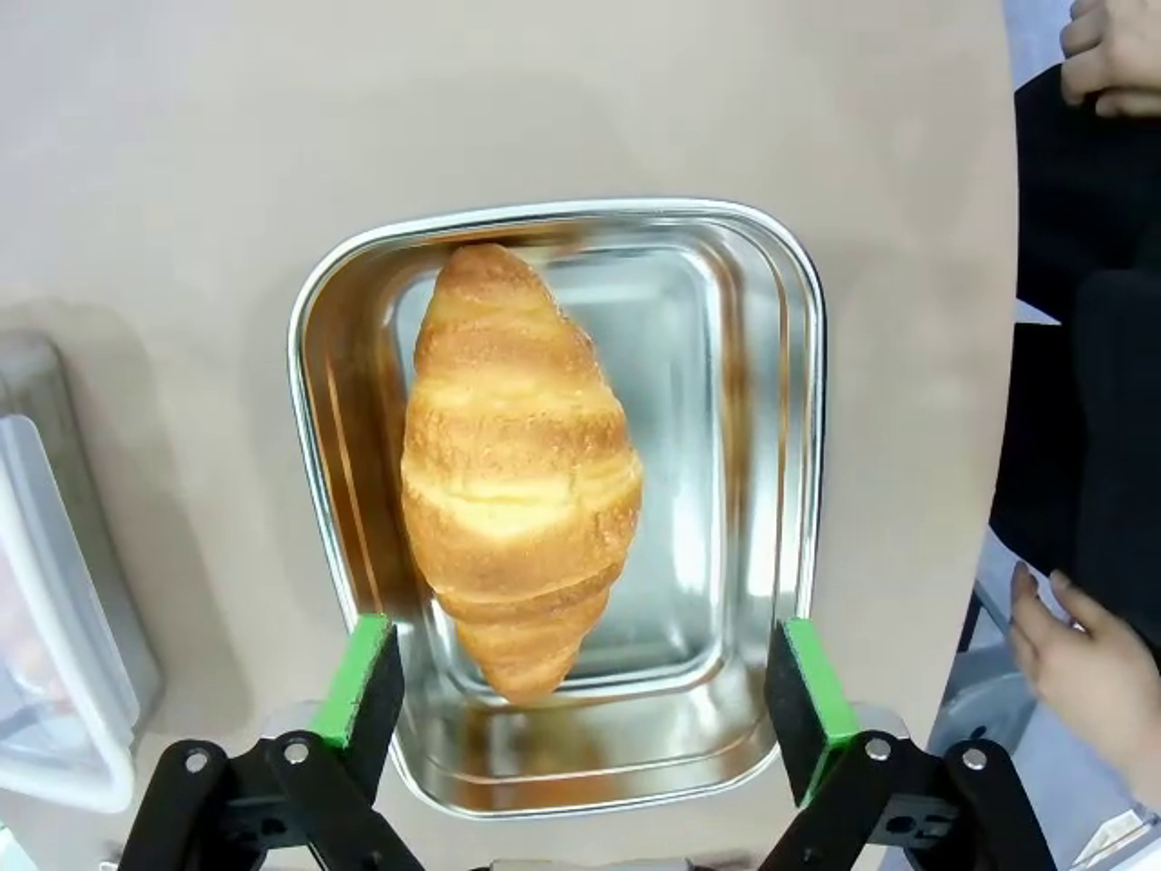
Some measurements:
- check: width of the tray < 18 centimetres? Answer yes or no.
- yes
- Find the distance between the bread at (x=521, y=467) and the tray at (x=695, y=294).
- about 7.8 centimetres
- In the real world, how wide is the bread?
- about 6.5 centimetres
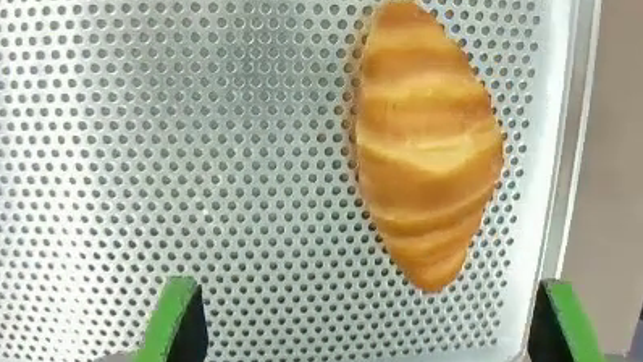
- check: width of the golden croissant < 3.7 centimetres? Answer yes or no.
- no
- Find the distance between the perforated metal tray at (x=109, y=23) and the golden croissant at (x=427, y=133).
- about 15.4 centimetres
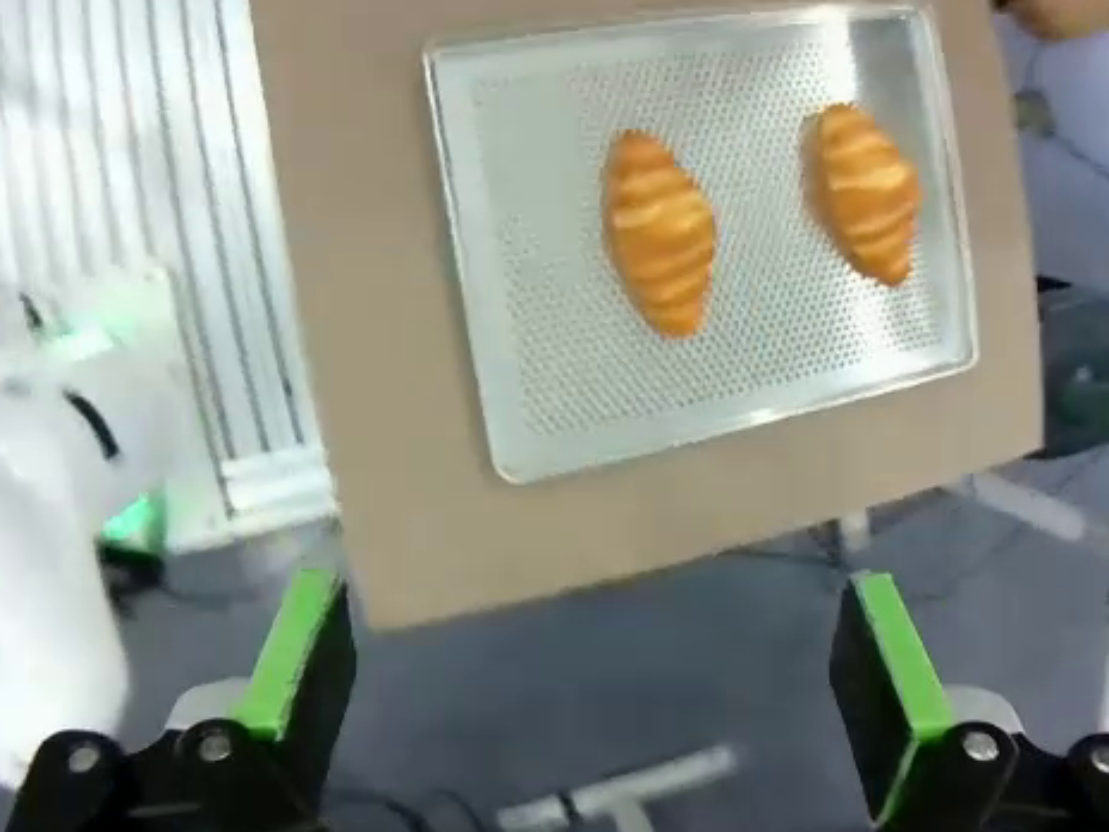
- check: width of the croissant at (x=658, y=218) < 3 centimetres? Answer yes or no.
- no
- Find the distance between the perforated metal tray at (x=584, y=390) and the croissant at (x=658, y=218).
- about 13.3 centimetres
